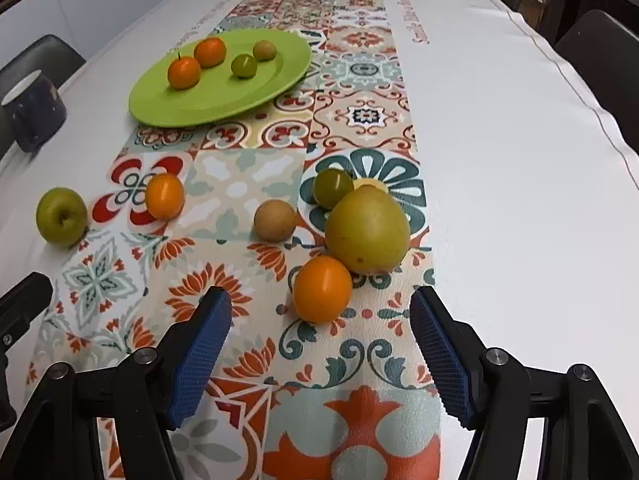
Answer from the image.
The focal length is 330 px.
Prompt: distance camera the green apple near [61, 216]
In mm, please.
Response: 199 mm

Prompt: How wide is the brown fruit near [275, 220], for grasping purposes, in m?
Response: 0.026 m

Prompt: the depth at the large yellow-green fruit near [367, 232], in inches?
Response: 6.5 in

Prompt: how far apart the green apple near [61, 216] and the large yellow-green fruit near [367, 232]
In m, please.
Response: 0.232 m

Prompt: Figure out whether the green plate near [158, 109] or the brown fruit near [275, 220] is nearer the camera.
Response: The brown fruit

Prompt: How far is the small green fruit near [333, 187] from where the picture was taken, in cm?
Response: 21.4 cm

